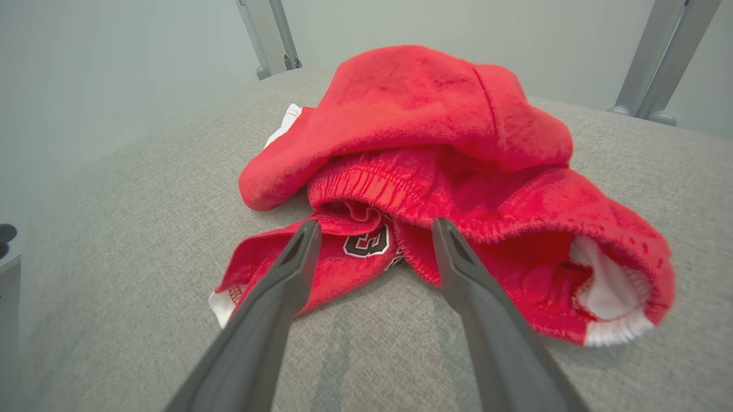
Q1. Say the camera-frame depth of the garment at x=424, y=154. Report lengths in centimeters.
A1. 13.0 cm

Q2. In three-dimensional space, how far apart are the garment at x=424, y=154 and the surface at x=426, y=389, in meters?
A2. 0.099 m

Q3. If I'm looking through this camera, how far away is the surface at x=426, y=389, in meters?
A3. 0.111 m

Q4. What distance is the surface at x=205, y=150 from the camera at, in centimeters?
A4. 30.3 cm

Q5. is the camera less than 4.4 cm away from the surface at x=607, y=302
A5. no

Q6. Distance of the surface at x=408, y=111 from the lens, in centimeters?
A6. 12.6 cm

